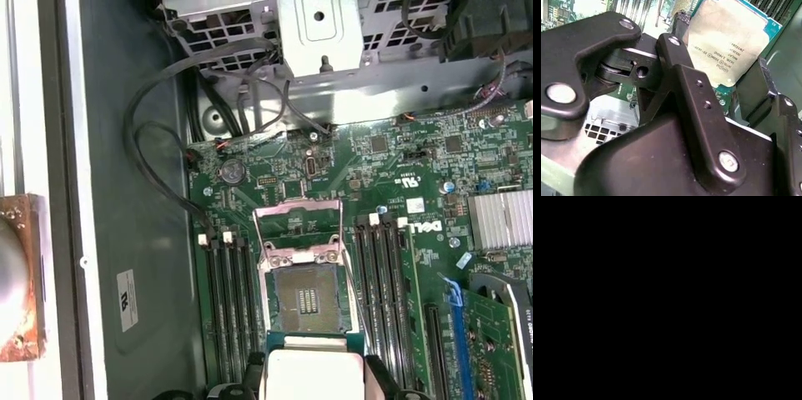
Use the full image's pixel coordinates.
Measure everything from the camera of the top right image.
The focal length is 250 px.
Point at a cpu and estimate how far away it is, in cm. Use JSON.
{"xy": [732, 36], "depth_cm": 12.5}
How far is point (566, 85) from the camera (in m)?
0.061
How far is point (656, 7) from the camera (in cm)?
23.6
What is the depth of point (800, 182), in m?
0.070
